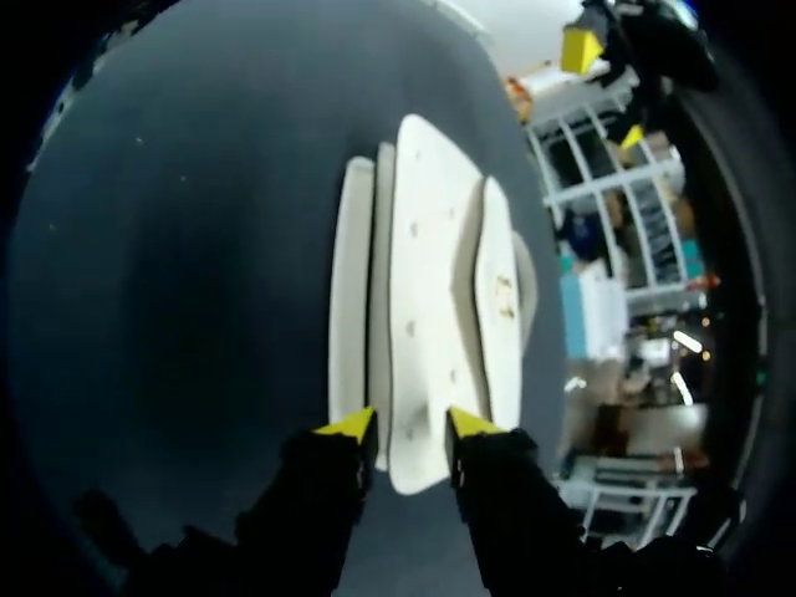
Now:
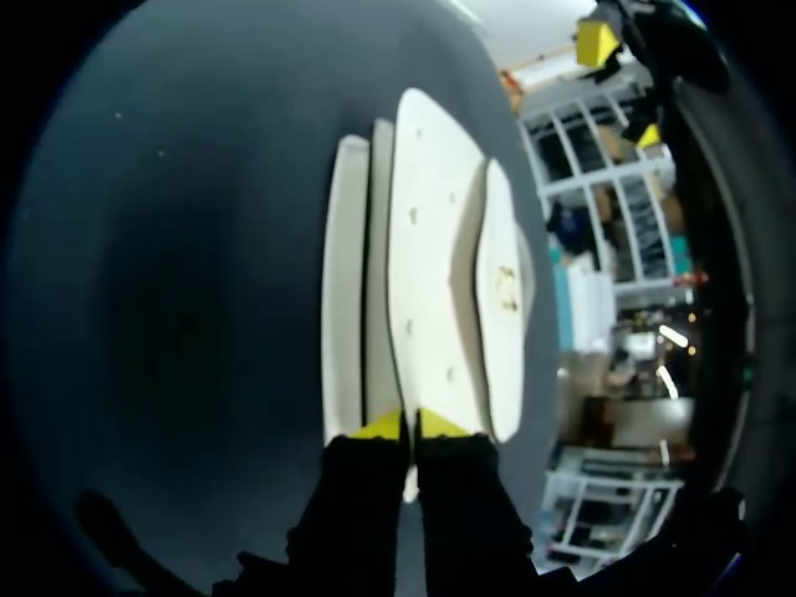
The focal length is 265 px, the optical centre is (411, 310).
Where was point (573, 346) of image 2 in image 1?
[587, 354]
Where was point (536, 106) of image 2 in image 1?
[545, 112]
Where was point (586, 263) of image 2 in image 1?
[599, 269]
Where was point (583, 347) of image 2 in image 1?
[597, 355]
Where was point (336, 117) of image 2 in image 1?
[344, 139]
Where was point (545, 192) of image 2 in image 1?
[556, 199]
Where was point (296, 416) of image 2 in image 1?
[306, 409]
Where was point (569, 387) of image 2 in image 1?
[583, 396]
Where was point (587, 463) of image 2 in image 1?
[600, 472]
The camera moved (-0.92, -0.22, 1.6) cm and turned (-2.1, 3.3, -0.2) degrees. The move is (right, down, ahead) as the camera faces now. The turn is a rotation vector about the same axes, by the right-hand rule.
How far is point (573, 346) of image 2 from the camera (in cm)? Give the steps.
In image 1: (587, 354)
Lens distortion: too large to triangulate
Depth by eye ≈ 143.7 cm
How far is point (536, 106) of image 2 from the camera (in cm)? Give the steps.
In image 1: (545, 112)
Lens distortion: too large to triangulate
Depth by eye ≈ 242.2 cm
